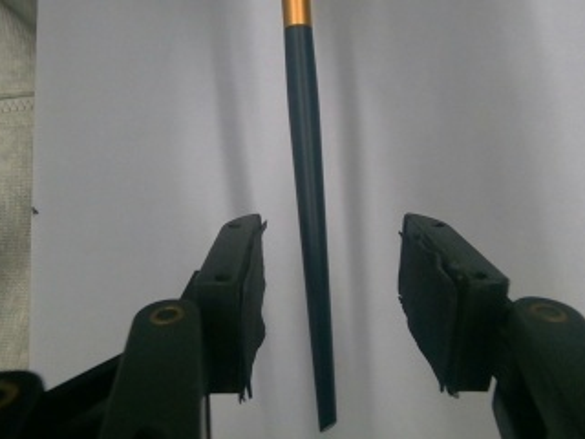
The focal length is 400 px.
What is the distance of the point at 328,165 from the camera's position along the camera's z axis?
16.1 cm

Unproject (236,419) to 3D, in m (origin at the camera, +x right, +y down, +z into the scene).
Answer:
(-0.021, 0.074, 0.147)

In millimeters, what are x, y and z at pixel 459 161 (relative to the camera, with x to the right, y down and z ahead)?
(68, -23, 159)

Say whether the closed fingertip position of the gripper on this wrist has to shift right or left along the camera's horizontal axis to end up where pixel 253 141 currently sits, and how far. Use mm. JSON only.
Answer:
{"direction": "left", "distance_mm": 26}

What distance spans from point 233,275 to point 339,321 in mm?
87

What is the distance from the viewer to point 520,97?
6.38 inches

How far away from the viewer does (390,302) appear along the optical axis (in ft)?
0.496

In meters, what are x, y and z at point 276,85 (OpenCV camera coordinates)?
(-0.006, -0.057, 0.168)

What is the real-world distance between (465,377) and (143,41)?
0.176 metres

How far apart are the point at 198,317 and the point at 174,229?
0.320 feet

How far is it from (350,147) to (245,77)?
0.053 meters

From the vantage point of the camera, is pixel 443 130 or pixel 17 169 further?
pixel 17 169

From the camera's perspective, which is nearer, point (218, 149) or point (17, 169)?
point (218, 149)

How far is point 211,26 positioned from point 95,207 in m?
0.092

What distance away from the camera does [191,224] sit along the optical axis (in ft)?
0.524

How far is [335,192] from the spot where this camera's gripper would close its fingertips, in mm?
50

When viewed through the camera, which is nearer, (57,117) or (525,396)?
(525,396)

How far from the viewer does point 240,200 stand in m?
0.160

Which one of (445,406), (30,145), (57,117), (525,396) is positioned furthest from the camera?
(30,145)

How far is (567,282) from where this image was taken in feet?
0.491

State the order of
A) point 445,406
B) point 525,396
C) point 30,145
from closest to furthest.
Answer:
point 525,396 → point 445,406 → point 30,145

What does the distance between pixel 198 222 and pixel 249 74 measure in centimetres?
6.6

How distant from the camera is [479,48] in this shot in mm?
166

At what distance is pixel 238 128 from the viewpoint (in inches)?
6.50

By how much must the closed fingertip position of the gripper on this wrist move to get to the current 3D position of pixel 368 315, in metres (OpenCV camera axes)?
(0.019, 0.030, 0.039)

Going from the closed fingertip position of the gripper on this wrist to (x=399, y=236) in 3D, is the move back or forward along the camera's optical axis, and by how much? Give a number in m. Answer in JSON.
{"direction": "forward", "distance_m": 0.043}

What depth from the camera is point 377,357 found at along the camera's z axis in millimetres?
148
